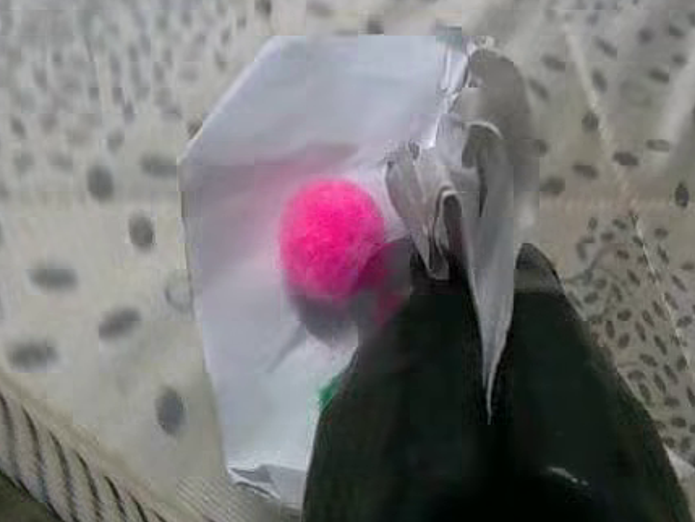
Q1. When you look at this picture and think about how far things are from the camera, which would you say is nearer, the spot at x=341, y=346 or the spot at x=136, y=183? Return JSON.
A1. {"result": "spot at x=341, y=346"}

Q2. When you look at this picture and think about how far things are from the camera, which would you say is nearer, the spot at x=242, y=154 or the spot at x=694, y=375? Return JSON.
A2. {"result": "spot at x=242, y=154"}

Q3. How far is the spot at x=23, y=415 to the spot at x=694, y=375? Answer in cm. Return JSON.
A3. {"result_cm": 15.6}

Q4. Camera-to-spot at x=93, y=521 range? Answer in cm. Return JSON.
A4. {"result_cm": 12.6}

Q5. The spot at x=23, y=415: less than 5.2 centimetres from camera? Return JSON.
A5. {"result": false}

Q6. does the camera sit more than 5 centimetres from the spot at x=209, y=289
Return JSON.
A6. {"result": true}

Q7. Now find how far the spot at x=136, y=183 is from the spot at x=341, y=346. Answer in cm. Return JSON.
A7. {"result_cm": 6.7}

